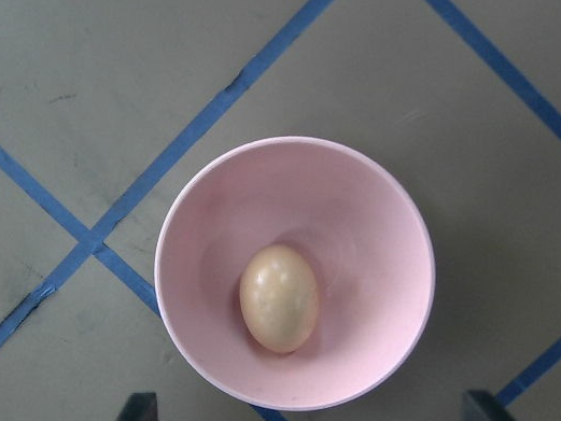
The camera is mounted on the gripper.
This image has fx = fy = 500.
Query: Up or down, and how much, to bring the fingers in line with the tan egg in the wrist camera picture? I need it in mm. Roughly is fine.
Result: 12 mm up
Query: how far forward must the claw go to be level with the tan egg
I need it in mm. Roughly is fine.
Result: 100 mm
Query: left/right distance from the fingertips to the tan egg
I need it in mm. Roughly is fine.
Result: 7 mm left
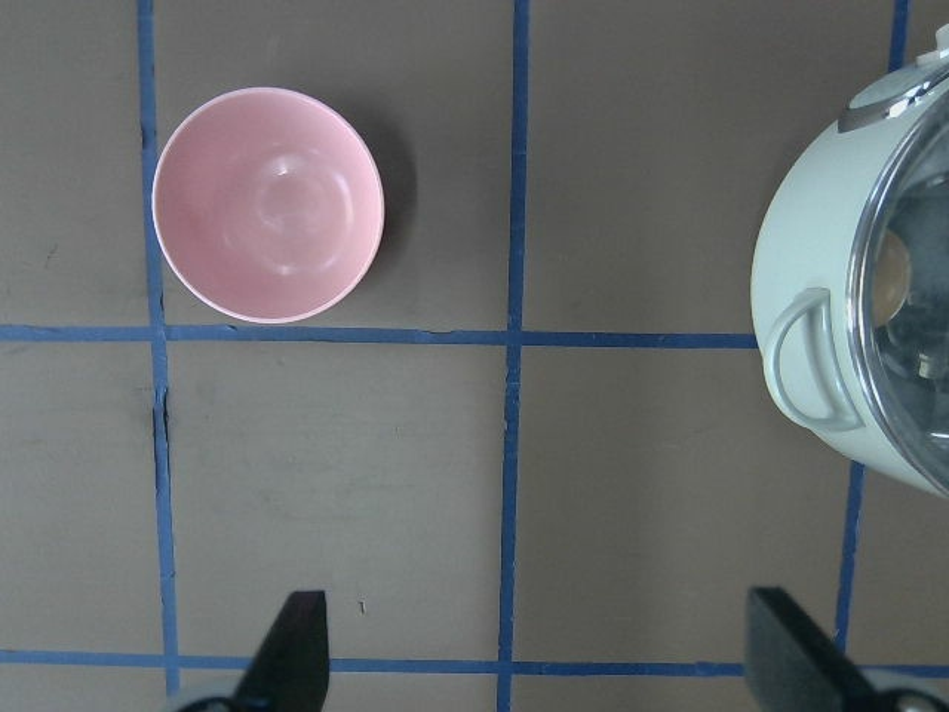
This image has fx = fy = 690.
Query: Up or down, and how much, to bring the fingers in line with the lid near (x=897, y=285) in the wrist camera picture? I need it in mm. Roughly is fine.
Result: 74 mm up
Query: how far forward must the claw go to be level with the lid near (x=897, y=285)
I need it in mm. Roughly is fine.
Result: 249 mm
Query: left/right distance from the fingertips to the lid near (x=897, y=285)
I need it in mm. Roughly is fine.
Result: 234 mm right
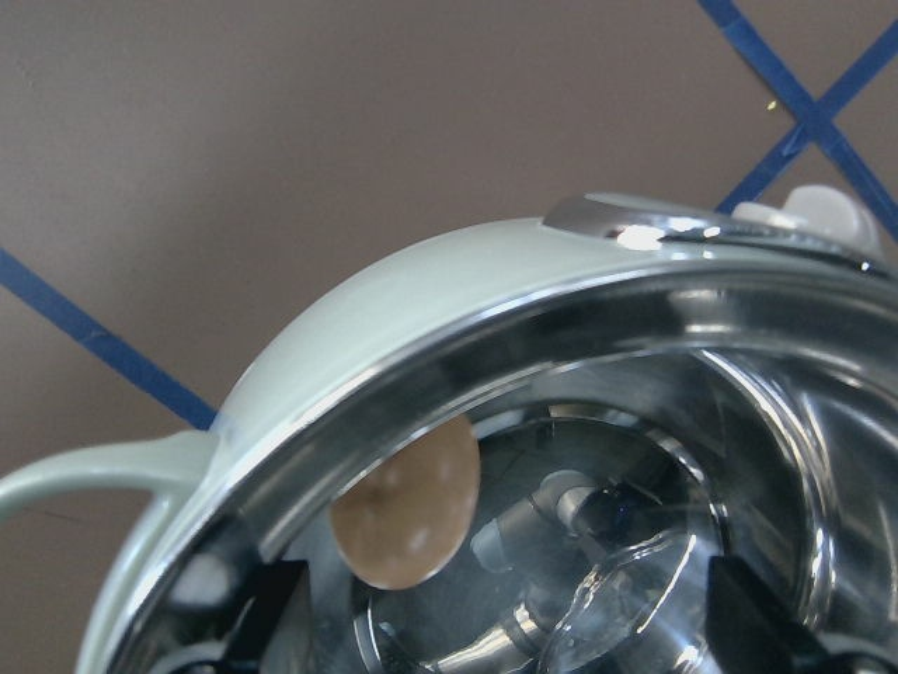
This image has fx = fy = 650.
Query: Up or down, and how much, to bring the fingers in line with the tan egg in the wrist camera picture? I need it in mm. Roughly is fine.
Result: 8 mm up
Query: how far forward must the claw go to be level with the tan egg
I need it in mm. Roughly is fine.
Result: 11 mm
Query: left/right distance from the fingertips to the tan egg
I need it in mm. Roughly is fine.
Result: 26 mm left
